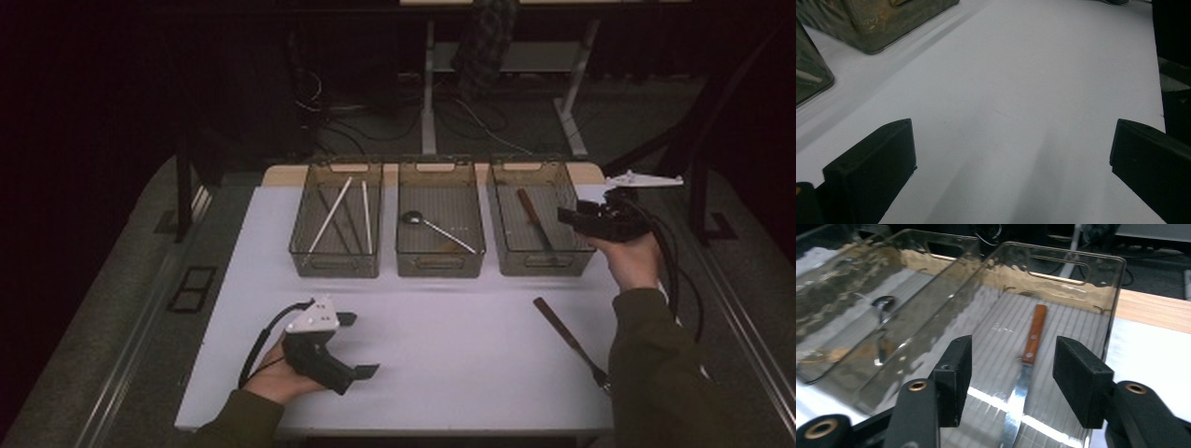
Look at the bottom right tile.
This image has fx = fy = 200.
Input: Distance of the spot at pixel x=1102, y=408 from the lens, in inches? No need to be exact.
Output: about 3 inches
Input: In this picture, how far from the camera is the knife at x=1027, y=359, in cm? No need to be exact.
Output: about 23 centimetres
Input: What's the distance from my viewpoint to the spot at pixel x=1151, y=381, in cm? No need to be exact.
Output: about 21 centimetres
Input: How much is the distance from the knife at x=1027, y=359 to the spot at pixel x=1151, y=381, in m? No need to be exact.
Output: about 0.13 metres
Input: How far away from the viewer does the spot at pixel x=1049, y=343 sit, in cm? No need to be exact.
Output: about 25 centimetres
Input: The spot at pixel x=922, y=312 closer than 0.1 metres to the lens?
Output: nope
